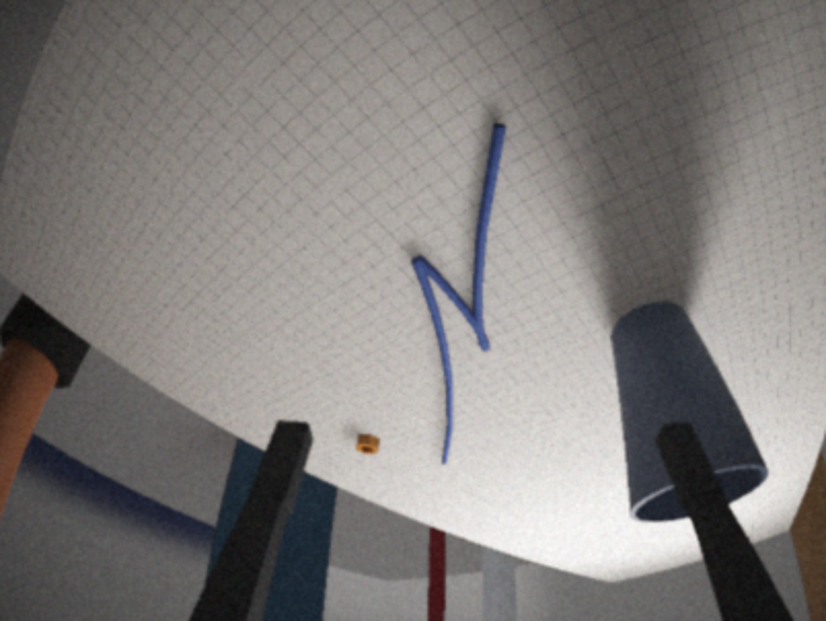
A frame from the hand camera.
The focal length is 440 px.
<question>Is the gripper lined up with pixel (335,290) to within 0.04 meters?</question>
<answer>No.</answer>
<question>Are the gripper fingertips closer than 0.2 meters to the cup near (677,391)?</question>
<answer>Yes.</answer>
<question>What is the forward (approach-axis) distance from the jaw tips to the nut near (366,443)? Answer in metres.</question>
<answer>About 0.163 meters.</answer>
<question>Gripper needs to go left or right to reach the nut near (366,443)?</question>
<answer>Left.</answer>
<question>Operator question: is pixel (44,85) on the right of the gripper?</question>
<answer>No.</answer>
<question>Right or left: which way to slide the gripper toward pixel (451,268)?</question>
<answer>Left.</answer>
